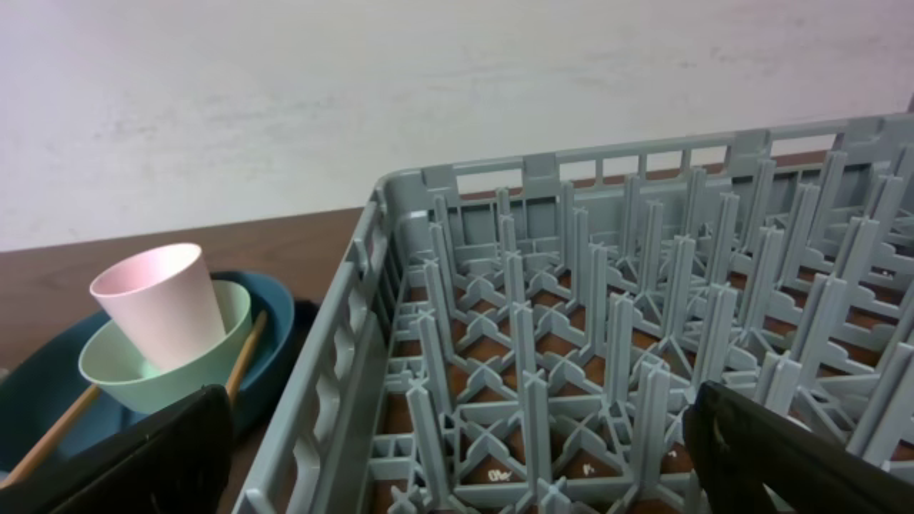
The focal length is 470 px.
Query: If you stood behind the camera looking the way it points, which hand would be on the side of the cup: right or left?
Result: left
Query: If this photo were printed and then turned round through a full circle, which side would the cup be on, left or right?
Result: left
